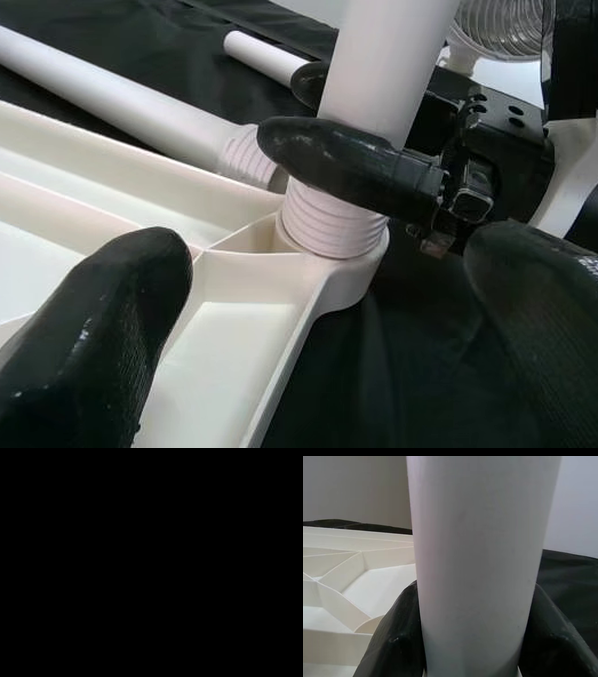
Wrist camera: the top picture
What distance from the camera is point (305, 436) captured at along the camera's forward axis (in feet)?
0.585

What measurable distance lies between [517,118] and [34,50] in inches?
11.45

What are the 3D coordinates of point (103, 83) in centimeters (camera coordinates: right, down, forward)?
(-11.6, -8.3, 27.3)

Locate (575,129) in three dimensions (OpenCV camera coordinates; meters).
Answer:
(0.089, -0.030, 0.151)

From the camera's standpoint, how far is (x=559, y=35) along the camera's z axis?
132 millimetres

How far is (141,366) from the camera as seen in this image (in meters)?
0.076

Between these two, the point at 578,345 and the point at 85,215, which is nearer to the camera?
the point at 578,345

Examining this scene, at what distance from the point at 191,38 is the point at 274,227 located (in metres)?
0.336

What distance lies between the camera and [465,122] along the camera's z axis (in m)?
0.170

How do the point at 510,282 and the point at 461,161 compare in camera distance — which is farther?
the point at 461,161

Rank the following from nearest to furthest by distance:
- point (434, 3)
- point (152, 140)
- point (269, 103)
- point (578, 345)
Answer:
1. point (578, 345)
2. point (434, 3)
3. point (152, 140)
4. point (269, 103)

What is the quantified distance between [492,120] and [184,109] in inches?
6.40

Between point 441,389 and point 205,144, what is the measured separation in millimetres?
161

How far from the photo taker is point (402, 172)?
15.0 centimetres

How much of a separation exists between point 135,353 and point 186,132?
19.1 cm

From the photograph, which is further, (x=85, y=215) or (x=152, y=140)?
(x=152, y=140)

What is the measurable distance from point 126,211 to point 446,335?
16.4cm

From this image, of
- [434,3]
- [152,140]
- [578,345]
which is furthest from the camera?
[152,140]

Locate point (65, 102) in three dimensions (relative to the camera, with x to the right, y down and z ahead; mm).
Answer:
(-153, -80, 302)

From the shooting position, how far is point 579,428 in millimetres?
69

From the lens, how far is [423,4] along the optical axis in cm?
13.5

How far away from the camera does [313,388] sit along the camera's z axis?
0.195m

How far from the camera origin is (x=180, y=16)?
0.522 metres
